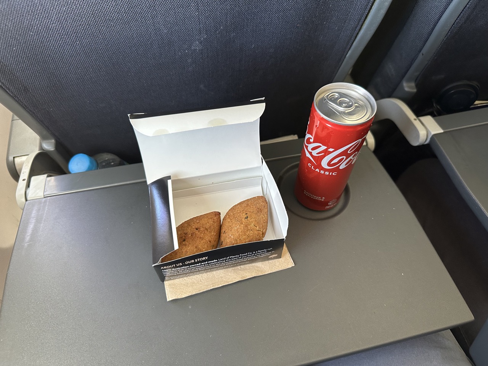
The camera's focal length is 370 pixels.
Which would need a longer box to fit in, the coca-cola can at column 333, row 143 or the blue bottle cap at column 81, row 163? Tell me briefly. Answer: The coca-cola can, in real size.
how long is the thing, the brown paper napkin at column 224, row 276
In centimeters, please. Tell me briefly. Answer: 12.7 cm, roughly.
Give the depth of the brown paper napkin at column 224, row 276 relative to the camera. In centimeters, please. Tell me briefly. Answer: Depth: 36.5 cm.
What gripper opening do I need for the coca-cola can at column 333, row 143? In centimeters, please. Tell me briefly. Answer: Something like 5.1 cm.
What is the distance between the camera and the coca-cola can at column 333, row 143? In centimeters, please. Tell me briefly. Answer: The depth is 32.7 cm.
Work out how long the open box lid flap at column 199, row 141 is. In centimeters, please. Tell me briefly. Answer: Around 11.7 cm, longest side.
Which sits in front relative to the camera, the blue bottle cap at column 81, row 163 or the open box lid flap at column 199, row 141? Tell me briefly. Answer: The open box lid flap is closer.
